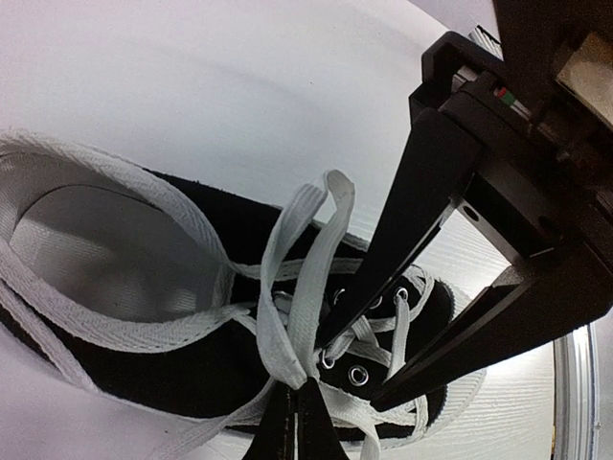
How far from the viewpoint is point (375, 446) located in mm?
102

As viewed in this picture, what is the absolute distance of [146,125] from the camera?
16.5cm

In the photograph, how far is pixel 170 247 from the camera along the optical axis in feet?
0.366

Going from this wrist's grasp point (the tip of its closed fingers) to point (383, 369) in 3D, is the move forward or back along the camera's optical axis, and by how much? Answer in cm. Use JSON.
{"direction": "forward", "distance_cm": 2.9}

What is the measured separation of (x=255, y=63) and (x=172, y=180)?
161 millimetres

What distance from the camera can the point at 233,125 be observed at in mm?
190

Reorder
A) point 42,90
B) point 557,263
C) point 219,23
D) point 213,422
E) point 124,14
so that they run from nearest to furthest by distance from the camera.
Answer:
point 557,263 < point 213,422 < point 42,90 < point 124,14 < point 219,23

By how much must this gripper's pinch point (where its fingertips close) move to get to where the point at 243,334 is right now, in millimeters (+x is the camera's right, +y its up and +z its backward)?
(-16, 19, -1)

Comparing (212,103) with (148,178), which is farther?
(212,103)

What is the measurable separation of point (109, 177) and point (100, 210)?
0.038 meters

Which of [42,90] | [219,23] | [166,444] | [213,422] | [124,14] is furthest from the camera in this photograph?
[219,23]

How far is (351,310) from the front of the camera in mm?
94

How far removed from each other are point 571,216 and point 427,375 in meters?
0.058

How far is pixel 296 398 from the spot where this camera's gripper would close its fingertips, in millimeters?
14

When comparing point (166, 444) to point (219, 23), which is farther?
point (219, 23)

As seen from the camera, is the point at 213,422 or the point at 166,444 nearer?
the point at 213,422

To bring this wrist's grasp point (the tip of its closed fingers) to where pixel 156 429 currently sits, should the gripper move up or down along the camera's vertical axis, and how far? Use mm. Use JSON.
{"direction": "down", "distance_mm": 35}

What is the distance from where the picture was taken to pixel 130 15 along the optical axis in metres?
0.192

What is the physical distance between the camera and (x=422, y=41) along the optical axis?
0.379 metres

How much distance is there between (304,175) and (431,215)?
12.3 cm

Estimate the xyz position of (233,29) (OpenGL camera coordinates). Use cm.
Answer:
(-5.2, 15.7, -22.7)

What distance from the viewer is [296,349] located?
0.086 meters

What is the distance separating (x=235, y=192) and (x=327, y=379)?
0.106m

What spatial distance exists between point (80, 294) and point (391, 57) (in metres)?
0.348

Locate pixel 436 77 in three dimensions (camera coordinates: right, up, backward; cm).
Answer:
(4.2, 4.5, -8.7)

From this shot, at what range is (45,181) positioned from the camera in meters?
0.085

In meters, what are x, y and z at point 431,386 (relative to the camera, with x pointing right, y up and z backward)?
(0.039, -0.047, -0.082)
